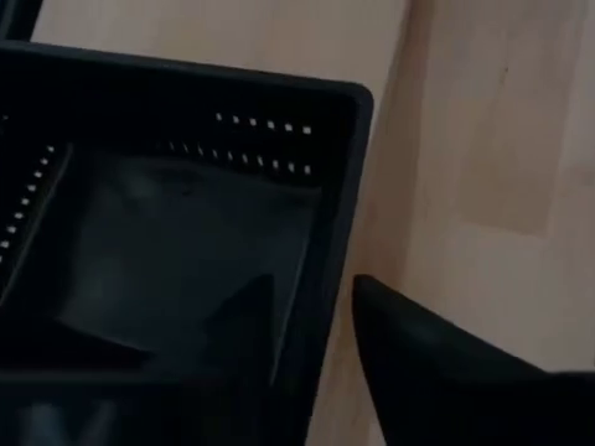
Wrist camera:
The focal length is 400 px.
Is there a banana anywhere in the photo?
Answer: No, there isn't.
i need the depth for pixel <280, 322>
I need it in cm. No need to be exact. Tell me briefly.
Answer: Depth: 18 centimeters.
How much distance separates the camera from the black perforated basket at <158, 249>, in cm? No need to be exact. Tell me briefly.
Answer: Maybe 20 centimeters.
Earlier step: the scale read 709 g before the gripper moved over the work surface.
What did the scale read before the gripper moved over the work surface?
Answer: The scale read 709 g.
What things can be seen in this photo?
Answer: A black plastic basket with small holes, a light wooden surface, and dark gripper fingers are in view.
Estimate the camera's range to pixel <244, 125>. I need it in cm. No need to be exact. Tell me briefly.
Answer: Maybe 18 centimeters.
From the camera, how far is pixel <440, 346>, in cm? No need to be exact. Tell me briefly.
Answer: It's roughly 7 centimeters from the lens.
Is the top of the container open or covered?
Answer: Its top is open, with no lid on it.
